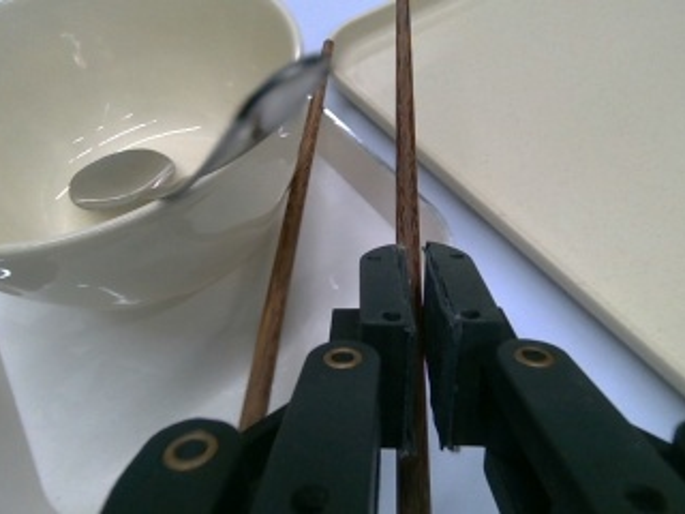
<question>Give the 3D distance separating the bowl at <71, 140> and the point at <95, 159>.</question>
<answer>My estimate is 1 cm.</answer>
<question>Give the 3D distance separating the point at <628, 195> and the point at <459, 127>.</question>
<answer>My estimate is 7 cm.</answer>
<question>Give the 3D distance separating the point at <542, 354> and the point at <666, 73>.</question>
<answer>My estimate is 21 cm.</answer>
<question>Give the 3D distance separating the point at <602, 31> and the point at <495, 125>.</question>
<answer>My estimate is 9 cm.</answer>
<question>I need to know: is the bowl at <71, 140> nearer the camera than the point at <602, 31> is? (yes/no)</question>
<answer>Yes.</answer>
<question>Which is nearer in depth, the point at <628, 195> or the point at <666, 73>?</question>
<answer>The point at <628, 195>, I think.</answer>
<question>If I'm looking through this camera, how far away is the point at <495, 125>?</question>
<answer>Maybe 20 cm.</answer>
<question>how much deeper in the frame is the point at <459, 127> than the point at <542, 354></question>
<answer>13 cm behind.</answer>
